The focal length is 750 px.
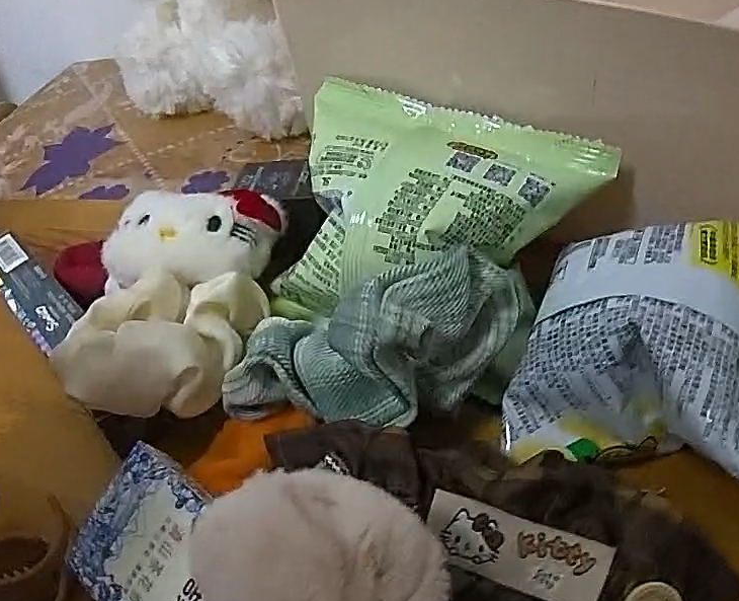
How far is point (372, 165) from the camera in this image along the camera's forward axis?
0.265 meters

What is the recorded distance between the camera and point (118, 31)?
57.8cm

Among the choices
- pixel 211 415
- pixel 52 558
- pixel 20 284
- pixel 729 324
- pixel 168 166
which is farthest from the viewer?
pixel 168 166

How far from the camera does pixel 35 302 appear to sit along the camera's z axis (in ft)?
1.020

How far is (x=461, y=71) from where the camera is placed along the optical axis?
0.894 feet

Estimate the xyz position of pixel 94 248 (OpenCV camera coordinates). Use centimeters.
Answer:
(-12.4, -2.8, 33.6)

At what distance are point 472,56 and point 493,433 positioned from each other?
0.134 meters

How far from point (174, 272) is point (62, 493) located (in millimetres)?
91

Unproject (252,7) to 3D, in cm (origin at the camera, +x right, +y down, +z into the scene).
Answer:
(-5.9, -16.1, 38.9)

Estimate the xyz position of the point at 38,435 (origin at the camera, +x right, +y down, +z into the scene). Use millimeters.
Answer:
(-132, 49, 282)

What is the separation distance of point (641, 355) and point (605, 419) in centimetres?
2.5

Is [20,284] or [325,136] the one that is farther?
[20,284]

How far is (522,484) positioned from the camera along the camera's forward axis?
0.599 ft

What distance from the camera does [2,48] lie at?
62.3cm

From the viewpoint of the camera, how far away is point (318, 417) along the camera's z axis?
222 mm

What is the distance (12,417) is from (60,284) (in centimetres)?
6.2

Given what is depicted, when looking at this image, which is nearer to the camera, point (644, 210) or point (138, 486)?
point (138, 486)

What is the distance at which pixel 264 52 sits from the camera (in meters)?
0.387

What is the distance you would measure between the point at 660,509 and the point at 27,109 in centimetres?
54.8

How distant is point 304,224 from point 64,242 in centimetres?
15.5

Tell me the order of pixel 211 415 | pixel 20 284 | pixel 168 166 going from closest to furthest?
1. pixel 211 415
2. pixel 20 284
3. pixel 168 166

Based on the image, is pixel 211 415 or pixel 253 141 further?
pixel 253 141

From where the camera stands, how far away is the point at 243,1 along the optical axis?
0.385 metres
